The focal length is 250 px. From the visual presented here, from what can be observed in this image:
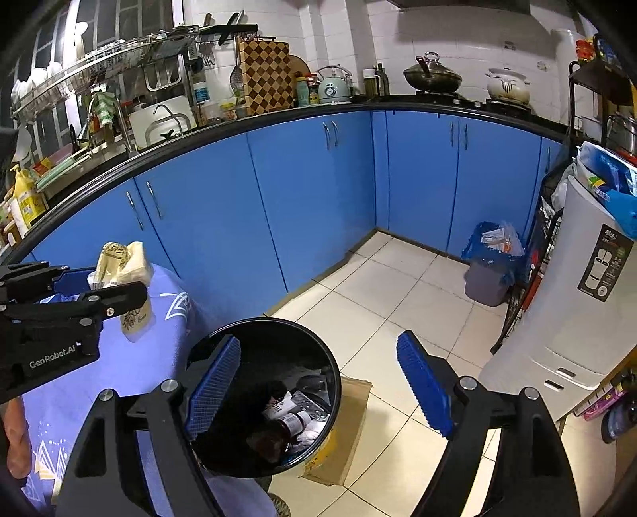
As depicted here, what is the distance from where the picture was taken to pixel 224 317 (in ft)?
2.849

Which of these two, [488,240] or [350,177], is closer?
[488,240]

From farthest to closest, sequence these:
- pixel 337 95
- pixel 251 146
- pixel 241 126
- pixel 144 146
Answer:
pixel 337 95, pixel 144 146, pixel 251 146, pixel 241 126

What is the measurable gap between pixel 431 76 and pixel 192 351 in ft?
4.519

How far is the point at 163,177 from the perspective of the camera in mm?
536

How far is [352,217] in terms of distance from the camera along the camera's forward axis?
4.033 feet

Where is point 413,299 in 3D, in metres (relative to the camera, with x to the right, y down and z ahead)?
(0.424, 0.128, 1.022)

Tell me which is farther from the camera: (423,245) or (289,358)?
(423,245)

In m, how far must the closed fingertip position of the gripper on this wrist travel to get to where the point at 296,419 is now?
0.357

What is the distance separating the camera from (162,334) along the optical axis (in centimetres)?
23.8

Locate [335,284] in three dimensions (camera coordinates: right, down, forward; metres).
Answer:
(0.080, 0.070, 1.162)

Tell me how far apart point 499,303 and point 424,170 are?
28.28 inches

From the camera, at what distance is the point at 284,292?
1068mm

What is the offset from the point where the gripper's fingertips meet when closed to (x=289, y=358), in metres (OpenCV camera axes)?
(-0.048, 0.106, 0.248)

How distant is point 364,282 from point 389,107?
874 mm

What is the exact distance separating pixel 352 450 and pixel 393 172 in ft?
3.963

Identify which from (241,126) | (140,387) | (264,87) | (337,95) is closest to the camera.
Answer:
(140,387)

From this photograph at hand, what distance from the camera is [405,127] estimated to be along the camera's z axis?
96.3 cm

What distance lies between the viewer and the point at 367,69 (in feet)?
3.700

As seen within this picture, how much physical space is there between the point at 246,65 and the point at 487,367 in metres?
1.582

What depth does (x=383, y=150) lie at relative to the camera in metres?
1.125

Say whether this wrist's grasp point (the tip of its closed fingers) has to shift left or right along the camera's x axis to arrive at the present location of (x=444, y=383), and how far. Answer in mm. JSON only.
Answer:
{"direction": "right", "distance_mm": 44}

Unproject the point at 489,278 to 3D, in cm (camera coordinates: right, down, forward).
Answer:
(70.8, 3.4, 82.9)

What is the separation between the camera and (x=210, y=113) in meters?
0.909

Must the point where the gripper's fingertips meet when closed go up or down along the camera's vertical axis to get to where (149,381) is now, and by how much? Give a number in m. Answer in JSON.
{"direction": "down", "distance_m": 0.077}

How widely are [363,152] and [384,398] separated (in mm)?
1082

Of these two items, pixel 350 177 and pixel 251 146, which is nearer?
pixel 251 146
